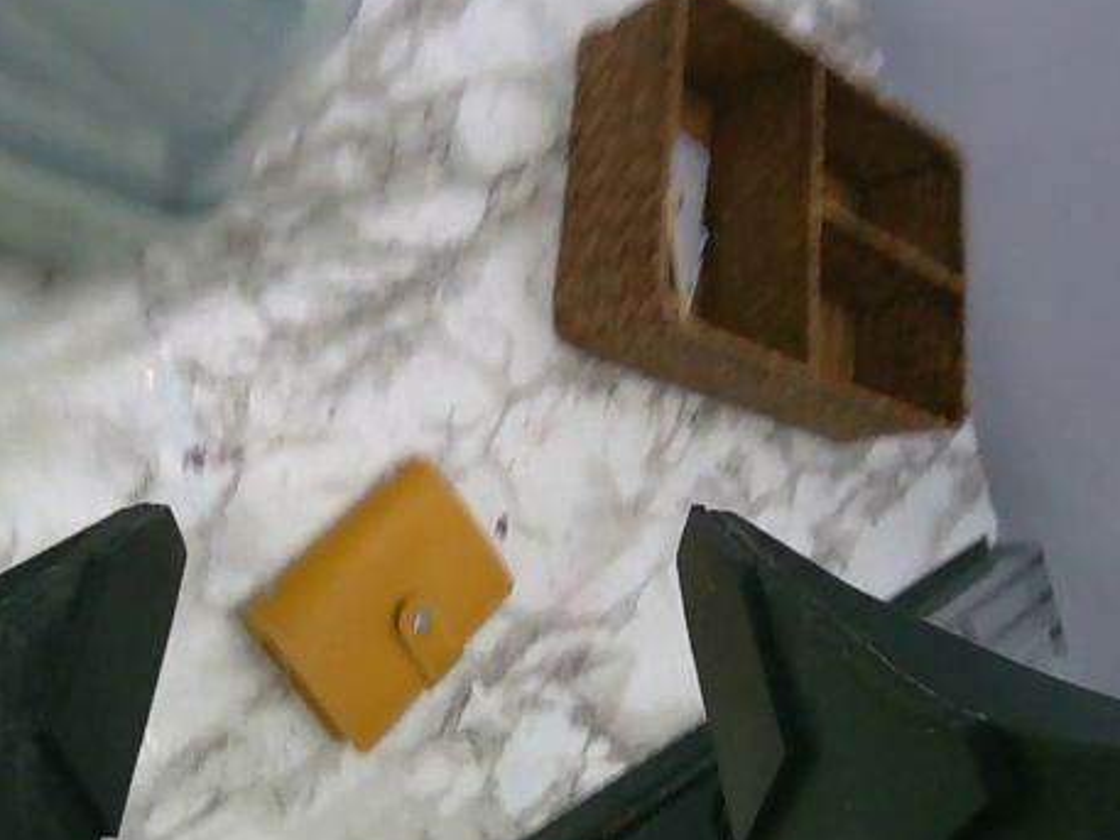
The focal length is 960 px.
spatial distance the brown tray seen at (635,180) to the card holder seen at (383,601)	23.3 centimetres.
